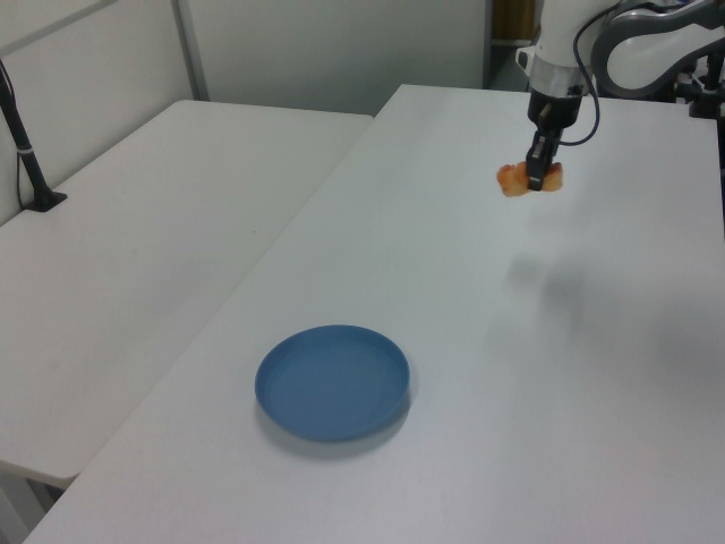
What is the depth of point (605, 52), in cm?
86.0
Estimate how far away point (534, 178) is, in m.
1.125
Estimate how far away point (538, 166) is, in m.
1.066
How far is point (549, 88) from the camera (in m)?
0.994
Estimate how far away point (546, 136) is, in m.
1.049
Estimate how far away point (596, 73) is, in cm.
88.7
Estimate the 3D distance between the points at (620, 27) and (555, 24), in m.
0.109
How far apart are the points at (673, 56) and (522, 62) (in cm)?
26.2
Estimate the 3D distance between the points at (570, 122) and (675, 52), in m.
0.220
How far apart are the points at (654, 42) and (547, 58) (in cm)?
16.9
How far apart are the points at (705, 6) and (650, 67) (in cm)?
8.5
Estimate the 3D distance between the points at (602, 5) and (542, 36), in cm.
9.1
